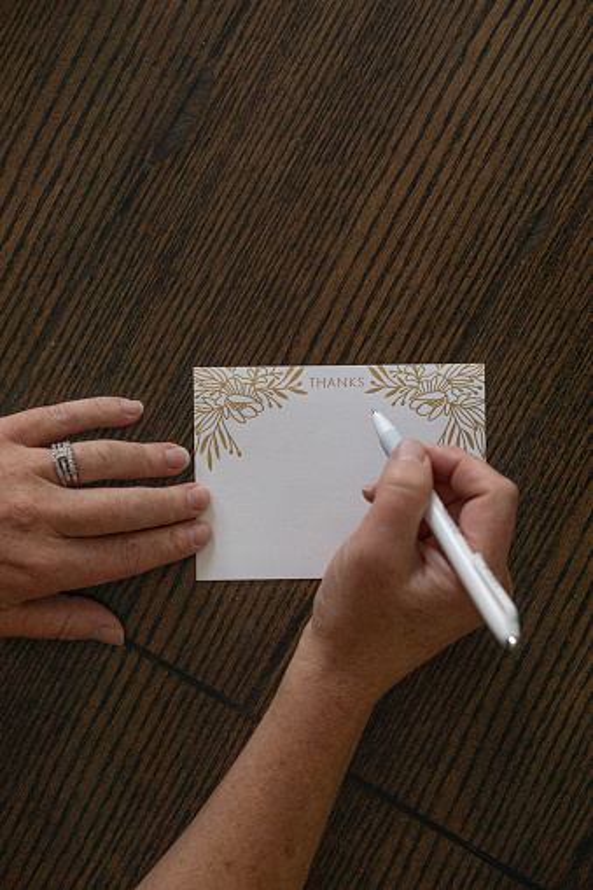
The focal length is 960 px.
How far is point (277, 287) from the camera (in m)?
0.502
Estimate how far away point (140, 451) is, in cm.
49.5
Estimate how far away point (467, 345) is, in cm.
50.0
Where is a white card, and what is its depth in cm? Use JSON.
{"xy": [310, 455], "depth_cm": 49.9}
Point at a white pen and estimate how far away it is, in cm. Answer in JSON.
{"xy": [464, 556], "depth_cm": 41.3}
